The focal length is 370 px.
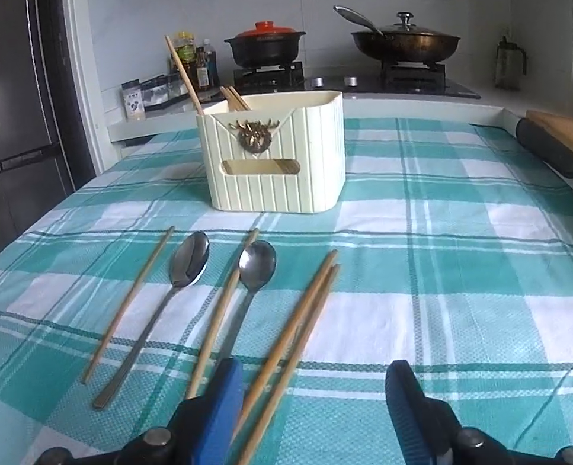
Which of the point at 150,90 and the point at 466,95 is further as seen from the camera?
the point at 150,90

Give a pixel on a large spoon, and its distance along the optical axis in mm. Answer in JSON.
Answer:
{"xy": [177, 287], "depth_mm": 324}

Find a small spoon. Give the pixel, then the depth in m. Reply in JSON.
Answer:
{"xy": [251, 287], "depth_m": 0.313}

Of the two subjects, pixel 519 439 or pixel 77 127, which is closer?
pixel 519 439

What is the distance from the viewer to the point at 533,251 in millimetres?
309

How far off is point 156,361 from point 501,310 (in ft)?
0.883

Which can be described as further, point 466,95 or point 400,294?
point 466,95

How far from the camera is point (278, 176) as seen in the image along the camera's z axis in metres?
0.411

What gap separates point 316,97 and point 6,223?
138.9 centimetres

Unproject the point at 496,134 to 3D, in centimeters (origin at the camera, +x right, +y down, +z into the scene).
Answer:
(45.1, -22.7, 68.0)

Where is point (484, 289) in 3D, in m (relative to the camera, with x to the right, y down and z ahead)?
(0.167, 0.046, 0.273)

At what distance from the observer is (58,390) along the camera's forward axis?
0.732 ft

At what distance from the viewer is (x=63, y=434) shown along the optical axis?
0.614 feet

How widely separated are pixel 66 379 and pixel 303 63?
4.325ft

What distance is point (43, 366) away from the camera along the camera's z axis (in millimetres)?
246

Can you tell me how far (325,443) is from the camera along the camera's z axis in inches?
7.01

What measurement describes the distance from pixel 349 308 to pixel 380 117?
616 mm

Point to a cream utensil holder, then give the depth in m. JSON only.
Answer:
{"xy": [275, 154], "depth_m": 0.398}

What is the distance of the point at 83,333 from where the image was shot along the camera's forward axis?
281 mm

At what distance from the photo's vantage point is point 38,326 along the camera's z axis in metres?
0.294
